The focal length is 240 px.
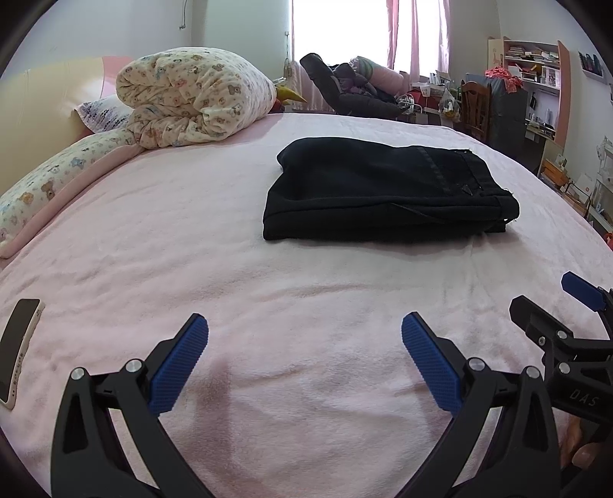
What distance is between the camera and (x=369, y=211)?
0.207 meters

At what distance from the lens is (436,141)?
0.736m

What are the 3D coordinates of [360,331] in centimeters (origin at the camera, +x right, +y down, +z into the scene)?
(3.5, 5.2, 14.0)

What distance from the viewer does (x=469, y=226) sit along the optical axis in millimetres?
220

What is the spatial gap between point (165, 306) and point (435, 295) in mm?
212

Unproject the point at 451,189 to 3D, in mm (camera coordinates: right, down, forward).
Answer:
(191, -80, 258)

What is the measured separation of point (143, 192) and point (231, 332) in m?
0.346

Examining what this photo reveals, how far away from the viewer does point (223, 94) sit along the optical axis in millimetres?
523

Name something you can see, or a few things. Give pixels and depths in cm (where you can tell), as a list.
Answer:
- long pillow [50, 188]
- rolled patterned quilt [191, 95]: 52.4 cm
- bed [306, 275]: 18.4 cm
- black pants [386, 191]
- phone [17, 344]

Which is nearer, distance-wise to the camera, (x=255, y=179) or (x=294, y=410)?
(x=294, y=410)

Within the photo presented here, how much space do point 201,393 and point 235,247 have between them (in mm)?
138

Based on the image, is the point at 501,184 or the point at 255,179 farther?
the point at 501,184

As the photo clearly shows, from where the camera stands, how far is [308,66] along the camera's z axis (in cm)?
134.6

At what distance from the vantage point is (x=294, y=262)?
0.644 ft

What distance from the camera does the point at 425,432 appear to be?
0.273ft

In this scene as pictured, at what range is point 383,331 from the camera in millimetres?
140

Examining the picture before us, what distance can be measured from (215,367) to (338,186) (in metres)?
0.213

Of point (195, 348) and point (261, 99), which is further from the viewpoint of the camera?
point (261, 99)
